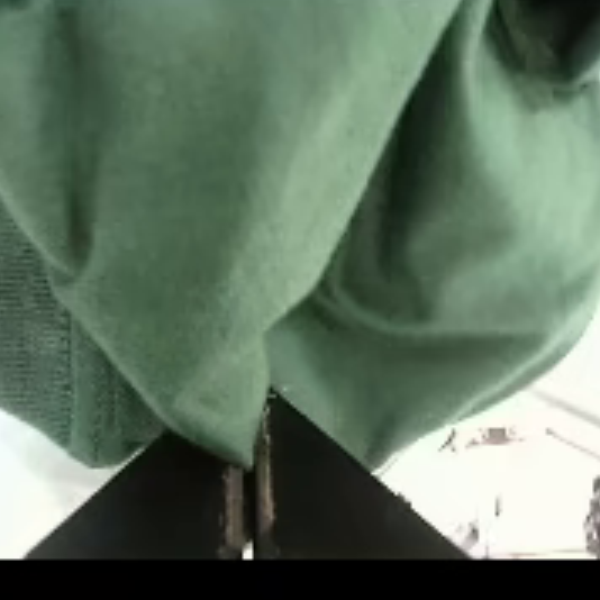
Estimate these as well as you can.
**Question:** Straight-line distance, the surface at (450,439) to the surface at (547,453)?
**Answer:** The 3D distance between the surface at (450,439) and the surface at (547,453) comes to 44 millimetres.

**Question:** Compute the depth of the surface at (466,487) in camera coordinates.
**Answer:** The distance between the lens and the surface at (466,487) is 378 millimetres.

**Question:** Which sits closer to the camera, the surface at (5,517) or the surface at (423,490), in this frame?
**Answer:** The surface at (5,517) and the surface at (423,490) differ in depth, and the closer of them is the surface at (5,517).

